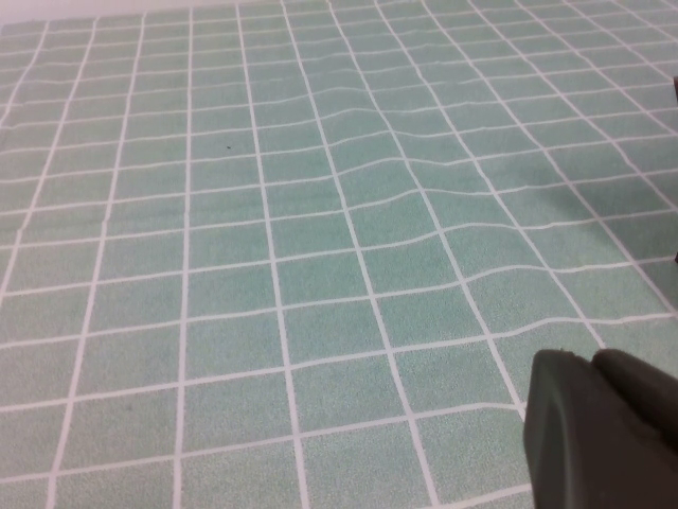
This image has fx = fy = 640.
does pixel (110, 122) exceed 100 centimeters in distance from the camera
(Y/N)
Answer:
N
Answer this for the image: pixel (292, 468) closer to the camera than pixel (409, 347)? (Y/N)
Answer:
Y
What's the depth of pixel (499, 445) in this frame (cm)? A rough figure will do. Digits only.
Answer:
24
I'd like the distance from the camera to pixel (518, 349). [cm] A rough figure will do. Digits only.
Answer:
28
